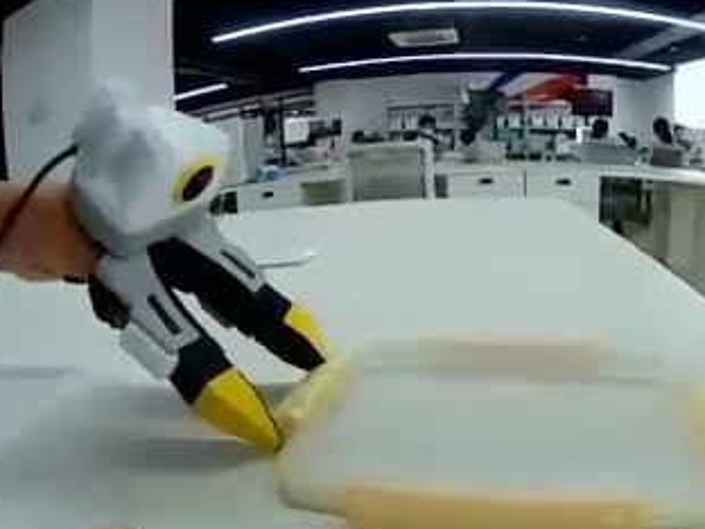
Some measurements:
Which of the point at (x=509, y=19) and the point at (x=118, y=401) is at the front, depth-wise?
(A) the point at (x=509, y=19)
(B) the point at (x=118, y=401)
B
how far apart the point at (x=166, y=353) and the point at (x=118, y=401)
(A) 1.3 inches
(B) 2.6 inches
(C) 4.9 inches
C
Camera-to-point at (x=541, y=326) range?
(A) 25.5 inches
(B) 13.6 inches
B
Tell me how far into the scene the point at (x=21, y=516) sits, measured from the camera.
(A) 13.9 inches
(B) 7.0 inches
B
